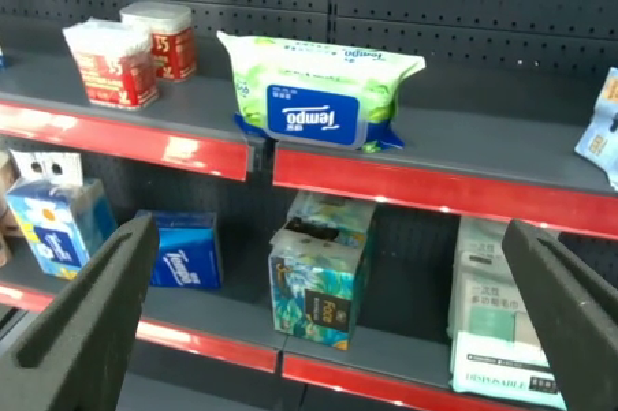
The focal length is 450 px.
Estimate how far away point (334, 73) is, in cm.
42.8
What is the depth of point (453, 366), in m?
0.710
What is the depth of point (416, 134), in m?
0.516
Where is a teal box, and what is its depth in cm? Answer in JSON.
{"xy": [321, 266], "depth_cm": 64.8}
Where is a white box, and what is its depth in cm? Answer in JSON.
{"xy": [499, 328], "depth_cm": 71.0}
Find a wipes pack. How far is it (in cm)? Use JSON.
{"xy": [321, 89], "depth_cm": 43.9}
